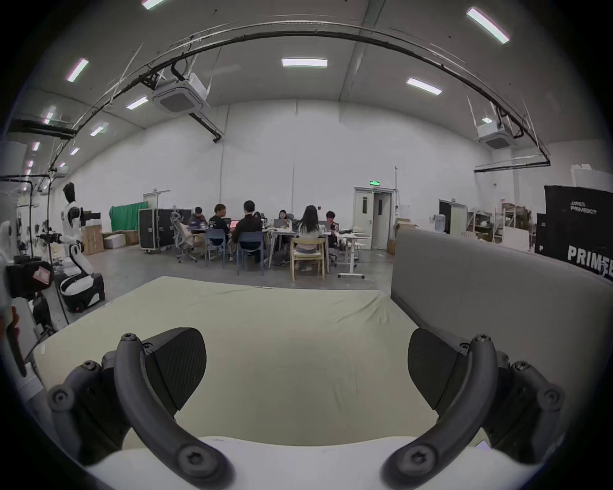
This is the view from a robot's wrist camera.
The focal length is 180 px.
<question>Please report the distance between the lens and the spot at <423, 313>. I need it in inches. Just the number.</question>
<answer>32.6</answer>
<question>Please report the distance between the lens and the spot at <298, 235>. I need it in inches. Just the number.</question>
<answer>115.4</answer>
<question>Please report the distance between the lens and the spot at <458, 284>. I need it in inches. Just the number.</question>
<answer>22.9</answer>
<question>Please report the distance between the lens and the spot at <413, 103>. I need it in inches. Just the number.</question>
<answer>176.6</answer>
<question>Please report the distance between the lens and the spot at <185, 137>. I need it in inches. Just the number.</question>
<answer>213.0</answer>
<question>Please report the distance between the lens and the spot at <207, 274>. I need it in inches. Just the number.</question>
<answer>119.6</answer>
